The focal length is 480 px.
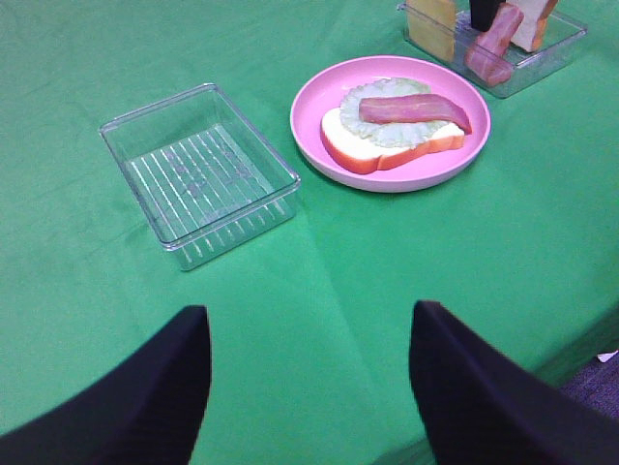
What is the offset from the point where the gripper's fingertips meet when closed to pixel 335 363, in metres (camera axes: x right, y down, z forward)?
(0.021, 0.086, 0.249)

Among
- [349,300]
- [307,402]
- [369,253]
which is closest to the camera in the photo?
[307,402]

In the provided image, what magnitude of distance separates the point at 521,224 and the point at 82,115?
0.511m

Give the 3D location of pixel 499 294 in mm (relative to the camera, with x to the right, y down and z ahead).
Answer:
(160, 70, 401)

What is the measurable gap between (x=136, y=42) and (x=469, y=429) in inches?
28.62

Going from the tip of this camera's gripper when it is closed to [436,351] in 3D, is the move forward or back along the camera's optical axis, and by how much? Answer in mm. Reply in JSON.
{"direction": "back", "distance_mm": 20}

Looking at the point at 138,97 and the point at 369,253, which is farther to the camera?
the point at 138,97

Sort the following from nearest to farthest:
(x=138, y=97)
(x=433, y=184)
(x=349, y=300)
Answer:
(x=349, y=300) < (x=433, y=184) < (x=138, y=97)

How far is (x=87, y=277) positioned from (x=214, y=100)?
0.762ft

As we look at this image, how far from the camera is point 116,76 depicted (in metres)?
0.641

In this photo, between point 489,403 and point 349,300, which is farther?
point 349,300

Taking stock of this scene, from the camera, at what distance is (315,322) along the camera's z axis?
392 millimetres

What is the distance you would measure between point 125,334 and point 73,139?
27.7cm

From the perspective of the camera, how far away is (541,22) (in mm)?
595

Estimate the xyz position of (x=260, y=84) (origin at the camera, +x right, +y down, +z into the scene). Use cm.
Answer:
(-6.0, -16.2, 61.3)

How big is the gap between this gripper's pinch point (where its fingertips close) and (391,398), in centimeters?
26.0

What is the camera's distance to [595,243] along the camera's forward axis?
431mm

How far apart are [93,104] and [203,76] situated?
0.141m

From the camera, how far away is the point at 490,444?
0.076 meters

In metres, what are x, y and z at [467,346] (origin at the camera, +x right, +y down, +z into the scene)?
(0.031, 0.026, 0.094)

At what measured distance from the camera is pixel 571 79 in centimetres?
58.5

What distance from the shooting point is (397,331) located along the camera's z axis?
1.259 feet

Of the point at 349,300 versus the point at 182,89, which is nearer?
the point at 349,300

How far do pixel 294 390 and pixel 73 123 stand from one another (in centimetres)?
42.5

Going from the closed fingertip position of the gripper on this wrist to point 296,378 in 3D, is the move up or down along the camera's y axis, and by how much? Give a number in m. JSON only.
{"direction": "down", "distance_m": 0.094}

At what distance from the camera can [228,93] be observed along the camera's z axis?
60.4 cm

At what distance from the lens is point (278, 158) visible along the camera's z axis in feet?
1.480
